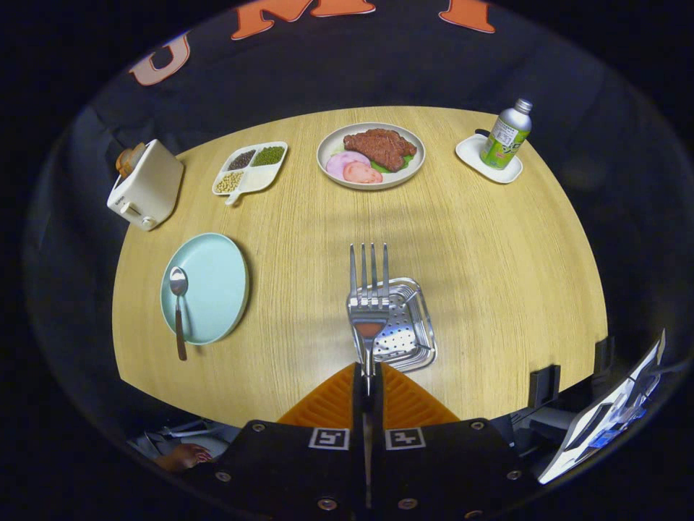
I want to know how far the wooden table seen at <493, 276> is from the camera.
approximately 303 mm
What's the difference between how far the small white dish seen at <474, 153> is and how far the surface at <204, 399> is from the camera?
approximately 100 mm
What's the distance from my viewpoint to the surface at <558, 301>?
approximately 268 mm
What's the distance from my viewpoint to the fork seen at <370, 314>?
approximately 143 mm
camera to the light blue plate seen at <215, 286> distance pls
approximately 349 mm
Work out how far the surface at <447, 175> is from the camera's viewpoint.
approximately 380 mm
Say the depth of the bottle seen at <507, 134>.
approximately 277 mm
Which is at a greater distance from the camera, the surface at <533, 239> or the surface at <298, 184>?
the surface at <298, 184>
